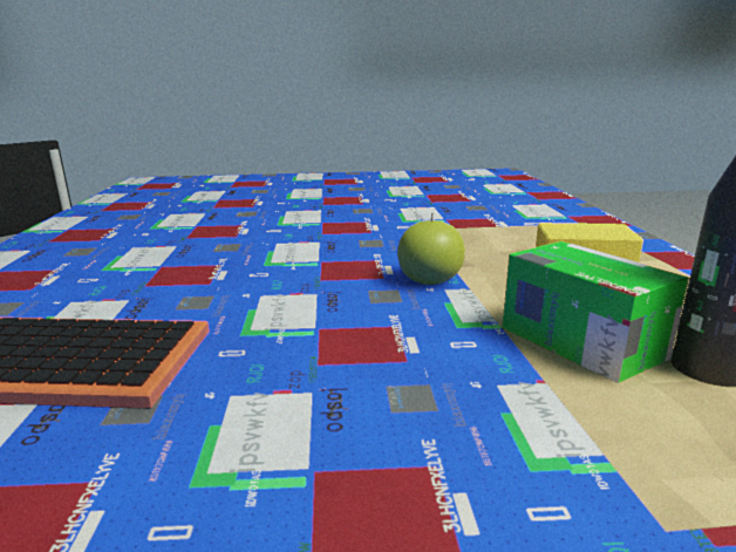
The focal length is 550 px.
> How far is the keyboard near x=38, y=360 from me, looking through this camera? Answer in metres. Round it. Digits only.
0.44
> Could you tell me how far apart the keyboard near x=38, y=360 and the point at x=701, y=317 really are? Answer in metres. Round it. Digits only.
0.52
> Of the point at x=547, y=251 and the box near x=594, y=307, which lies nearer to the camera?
box near x=594, y=307
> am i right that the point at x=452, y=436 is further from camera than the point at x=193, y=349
no
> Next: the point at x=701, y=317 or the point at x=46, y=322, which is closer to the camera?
point at x=701, y=317
